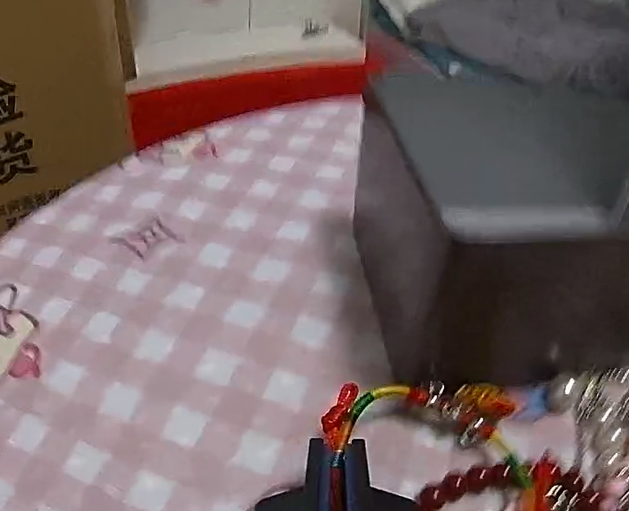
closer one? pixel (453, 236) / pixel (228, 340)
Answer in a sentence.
Weighing pixel (453, 236) against pixel (228, 340) for camera distance, the nearer is pixel (453, 236).
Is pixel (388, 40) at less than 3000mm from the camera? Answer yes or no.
Yes
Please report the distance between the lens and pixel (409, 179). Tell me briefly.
Pixel (409, 179) lies at roughly 130mm from the camera.
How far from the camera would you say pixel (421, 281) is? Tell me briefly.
Looking through the camera, pixel (421, 281) is about 126mm away.
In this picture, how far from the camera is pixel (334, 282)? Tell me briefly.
The z-distance from the camera to pixel (334, 282) is 192mm.
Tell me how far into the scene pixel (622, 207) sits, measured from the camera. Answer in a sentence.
The distance between the camera and pixel (622, 207) comes out to 222mm.
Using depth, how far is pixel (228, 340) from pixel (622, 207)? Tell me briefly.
Pixel (228, 340) and pixel (622, 207) sit about 200mm from each other.
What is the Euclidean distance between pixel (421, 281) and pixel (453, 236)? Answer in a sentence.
A straight line from pixel (421, 281) to pixel (453, 236) would be 20mm long.
